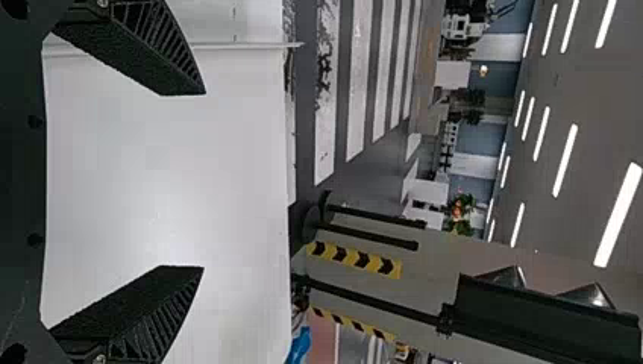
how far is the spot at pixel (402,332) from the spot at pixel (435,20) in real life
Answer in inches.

Around 240.1 inches.

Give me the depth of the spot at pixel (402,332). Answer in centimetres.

About 260.7 centimetres from the camera.

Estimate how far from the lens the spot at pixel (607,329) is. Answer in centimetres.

Maybe 138.9 centimetres.

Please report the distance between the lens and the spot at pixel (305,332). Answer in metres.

The depth is 2.865 metres.

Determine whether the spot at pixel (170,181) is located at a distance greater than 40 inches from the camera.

No.

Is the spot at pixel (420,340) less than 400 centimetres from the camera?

Yes.

